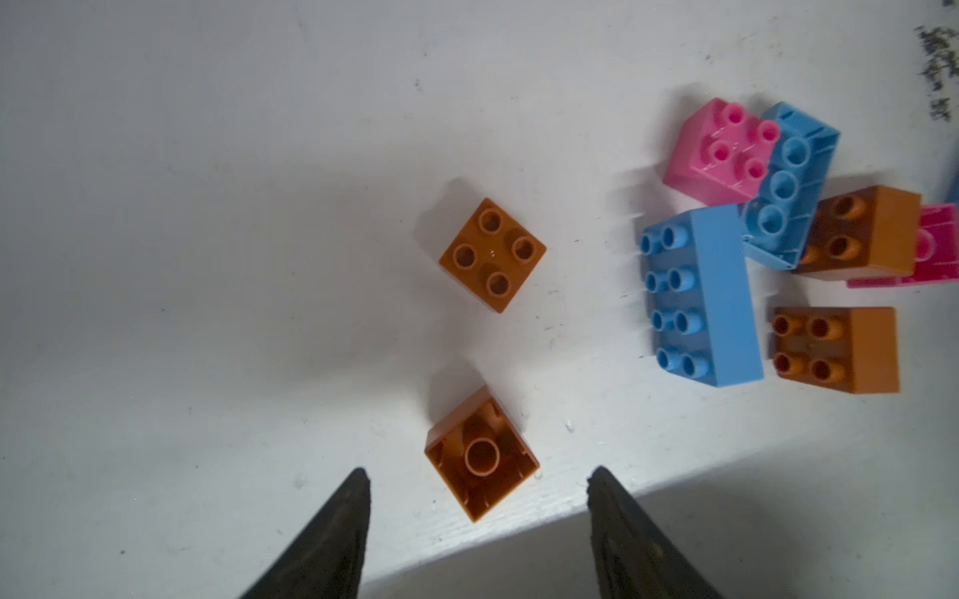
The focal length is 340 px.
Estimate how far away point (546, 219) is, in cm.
15.4
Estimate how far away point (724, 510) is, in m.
0.156
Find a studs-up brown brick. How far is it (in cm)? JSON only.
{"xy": [494, 252], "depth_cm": 13.2}
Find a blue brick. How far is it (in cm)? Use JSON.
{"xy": [694, 265], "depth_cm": 12.8}
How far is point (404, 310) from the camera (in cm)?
14.8
